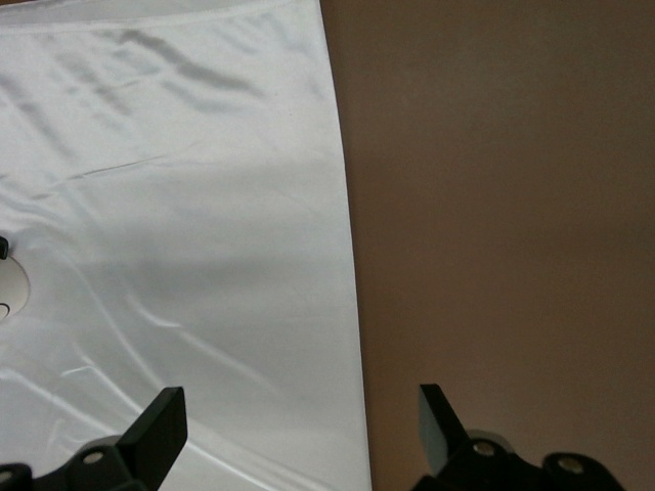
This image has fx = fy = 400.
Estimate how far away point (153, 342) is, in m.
0.49
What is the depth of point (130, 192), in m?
0.44
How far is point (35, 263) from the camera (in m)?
0.47
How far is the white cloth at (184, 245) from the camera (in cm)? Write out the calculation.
Real size ≈ 39.9 cm
Edges: (13, 245), (350, 245)
Size in pixels = 350 - 13 = 337 px
Distance from the camera = focal length · real size / size in pixels = 400 · 39.9 / 337 = 47.4 cm
